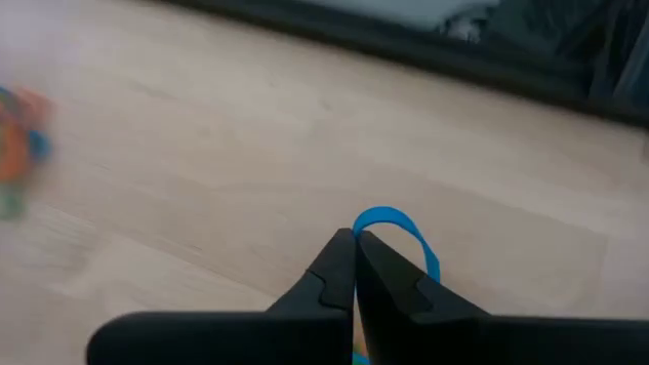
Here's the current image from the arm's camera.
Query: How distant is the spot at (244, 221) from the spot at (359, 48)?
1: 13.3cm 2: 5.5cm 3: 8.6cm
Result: 1
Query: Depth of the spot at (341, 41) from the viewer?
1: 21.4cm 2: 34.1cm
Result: 1
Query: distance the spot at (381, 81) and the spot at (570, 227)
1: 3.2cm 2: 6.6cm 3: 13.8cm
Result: 3
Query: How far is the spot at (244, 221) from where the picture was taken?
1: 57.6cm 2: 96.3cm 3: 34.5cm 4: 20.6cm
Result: 4
